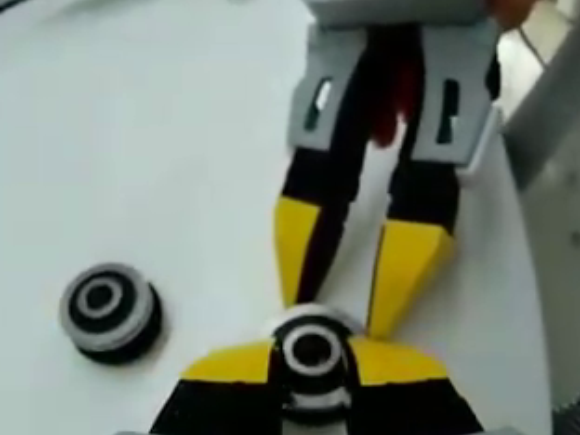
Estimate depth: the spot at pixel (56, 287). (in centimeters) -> roughly 17.1 cm
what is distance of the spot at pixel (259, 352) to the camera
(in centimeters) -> roughly 10.3 cm
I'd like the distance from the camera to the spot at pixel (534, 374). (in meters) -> roughly 0.128 m
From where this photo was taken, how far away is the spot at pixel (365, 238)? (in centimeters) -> roughly 18.8 cm
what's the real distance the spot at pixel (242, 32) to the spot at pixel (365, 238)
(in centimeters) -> roughly 33.0 cm
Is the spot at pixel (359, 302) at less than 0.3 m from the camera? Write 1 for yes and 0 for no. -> 1
